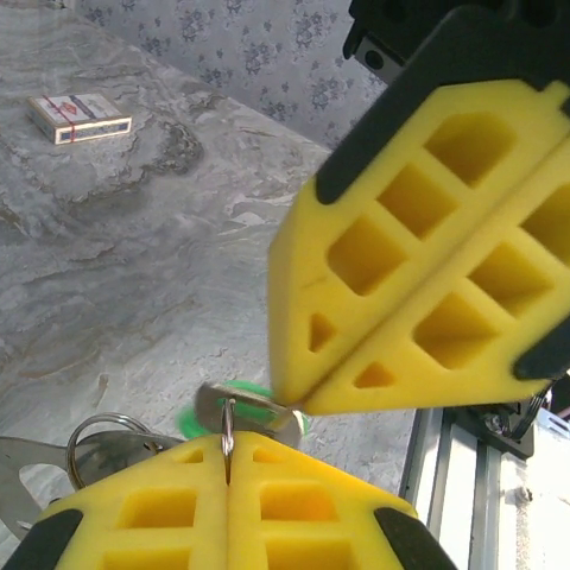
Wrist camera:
**How far the fingers are from the small box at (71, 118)?**
437 mm.

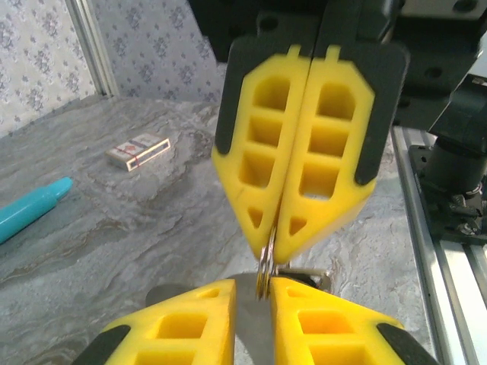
**How far the fingers are from the teal pen?**
387 mm.

